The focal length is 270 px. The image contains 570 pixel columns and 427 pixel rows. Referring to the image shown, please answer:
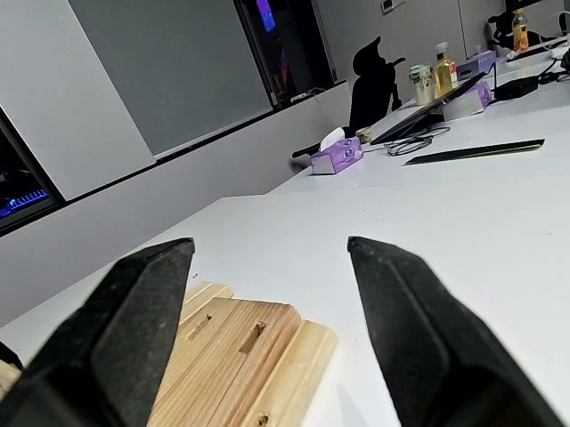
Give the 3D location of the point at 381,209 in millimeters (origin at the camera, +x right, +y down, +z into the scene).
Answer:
(171, -32, 450)

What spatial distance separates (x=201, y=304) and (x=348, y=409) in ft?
0.807

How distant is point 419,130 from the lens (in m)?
0.773

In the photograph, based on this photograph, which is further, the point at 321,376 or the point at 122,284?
the point at 321,376

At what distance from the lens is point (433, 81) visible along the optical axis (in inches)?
38.77

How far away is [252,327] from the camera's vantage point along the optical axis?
0.933ft

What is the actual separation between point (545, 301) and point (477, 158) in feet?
1.166

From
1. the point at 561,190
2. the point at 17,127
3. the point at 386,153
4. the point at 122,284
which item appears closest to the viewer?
the point at 122,284

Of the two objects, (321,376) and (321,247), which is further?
(321,247)

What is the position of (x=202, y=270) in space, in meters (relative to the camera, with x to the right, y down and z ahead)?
(-0.145, 0.080, 0.514)

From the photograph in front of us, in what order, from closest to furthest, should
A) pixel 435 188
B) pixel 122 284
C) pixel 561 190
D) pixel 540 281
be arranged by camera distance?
pixel 122 284 → pixel 540 281 → pixel 561 190 → pixel 435 188

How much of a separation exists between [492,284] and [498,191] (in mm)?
189

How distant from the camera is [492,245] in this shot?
28.4 cm

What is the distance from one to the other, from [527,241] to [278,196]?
0.552 m

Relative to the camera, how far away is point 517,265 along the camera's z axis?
9.85 inches

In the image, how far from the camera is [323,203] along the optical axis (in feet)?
1.887

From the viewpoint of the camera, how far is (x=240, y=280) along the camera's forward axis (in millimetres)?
426

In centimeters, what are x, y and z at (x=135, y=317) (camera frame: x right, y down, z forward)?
(-3.4, 2.1, 6.4)

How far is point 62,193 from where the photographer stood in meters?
1.196

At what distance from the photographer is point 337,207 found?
52.8 cm

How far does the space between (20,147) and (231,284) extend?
129.3 cm

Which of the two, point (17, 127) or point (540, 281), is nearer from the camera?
point (540, 281)

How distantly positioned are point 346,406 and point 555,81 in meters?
0.991
